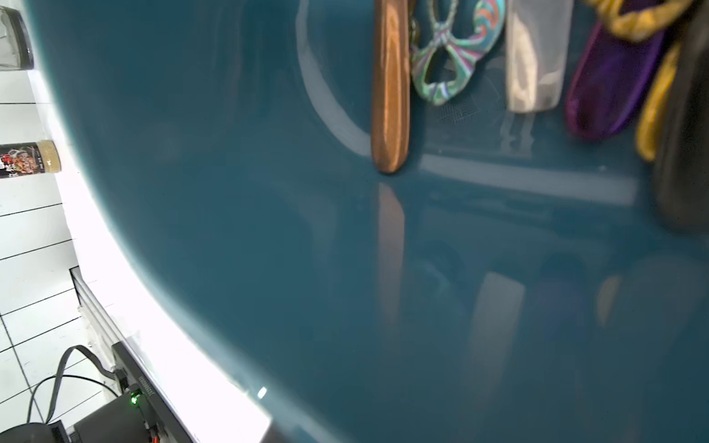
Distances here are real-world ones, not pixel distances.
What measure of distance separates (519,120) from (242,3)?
7.3 centimetres

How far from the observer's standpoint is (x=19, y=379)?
51.8 cm

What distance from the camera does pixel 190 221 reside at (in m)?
0.06

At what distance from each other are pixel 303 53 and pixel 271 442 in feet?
0.32

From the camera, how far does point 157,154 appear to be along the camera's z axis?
0.06 metres

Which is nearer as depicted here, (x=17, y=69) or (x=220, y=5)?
(x=220, y=5)

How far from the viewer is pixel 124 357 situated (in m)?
0.39

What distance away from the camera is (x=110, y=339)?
17.75 inches

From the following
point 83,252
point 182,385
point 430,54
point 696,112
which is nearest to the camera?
point 696,112

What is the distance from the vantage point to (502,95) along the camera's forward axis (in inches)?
2.56

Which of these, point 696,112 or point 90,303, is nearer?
point 696,112

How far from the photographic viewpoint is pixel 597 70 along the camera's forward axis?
0.176 feet

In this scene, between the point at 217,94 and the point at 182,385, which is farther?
the point at 182,385

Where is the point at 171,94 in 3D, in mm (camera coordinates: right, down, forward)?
(-40, -26, 66)

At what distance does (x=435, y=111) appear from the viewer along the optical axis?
0.07 metres

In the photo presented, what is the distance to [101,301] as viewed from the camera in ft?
1.46

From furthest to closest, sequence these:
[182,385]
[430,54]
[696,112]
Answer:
[182,385]
[430,54]
[696,112]

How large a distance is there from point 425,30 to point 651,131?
48 mm

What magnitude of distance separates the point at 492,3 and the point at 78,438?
46.5 cm

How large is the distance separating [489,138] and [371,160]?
0.03 m

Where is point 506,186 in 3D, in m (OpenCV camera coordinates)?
(0.036, -0.008, 0.070)

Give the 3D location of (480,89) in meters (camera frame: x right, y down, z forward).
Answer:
(0.029, -0.028, 0.068)

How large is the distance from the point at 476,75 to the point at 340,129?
3.8 cm
